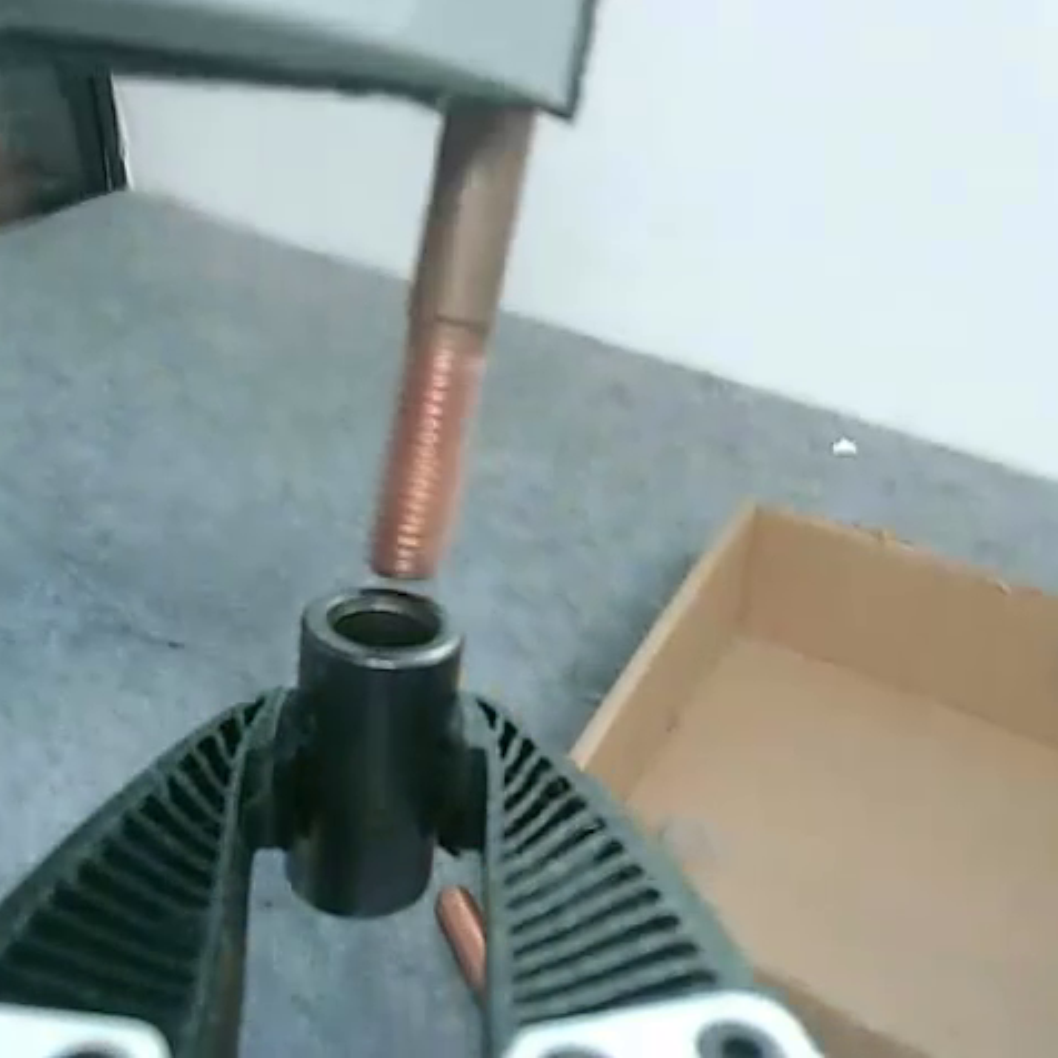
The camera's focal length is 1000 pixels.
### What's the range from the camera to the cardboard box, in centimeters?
Approx. 30 cm

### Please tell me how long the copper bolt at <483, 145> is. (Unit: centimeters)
Approx. 5 cm

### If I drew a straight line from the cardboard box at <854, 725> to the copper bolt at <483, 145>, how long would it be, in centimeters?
Approx. 25 cm

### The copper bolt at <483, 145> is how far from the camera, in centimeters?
Approx. 11 cm

